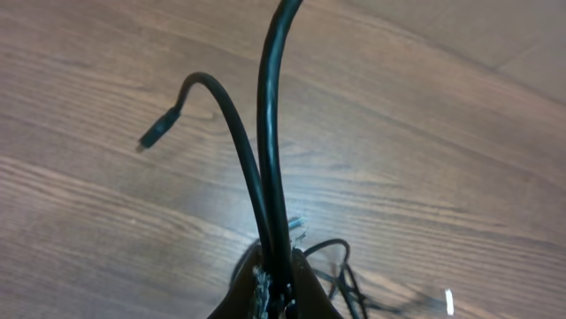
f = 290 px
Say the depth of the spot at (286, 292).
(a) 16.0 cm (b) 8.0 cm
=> (b) 8.0 cm
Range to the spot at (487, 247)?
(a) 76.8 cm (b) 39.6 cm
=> (b) 39.6 cm
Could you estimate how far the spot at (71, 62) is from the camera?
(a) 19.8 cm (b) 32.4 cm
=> (b) 32.4 cm
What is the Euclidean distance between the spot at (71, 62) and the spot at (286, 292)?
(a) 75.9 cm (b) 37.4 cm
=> (b) 37.4 cm
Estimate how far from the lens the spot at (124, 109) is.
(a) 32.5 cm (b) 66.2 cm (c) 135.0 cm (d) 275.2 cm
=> (a) 32.5 cm
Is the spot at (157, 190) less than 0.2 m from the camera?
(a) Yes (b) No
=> (b) No
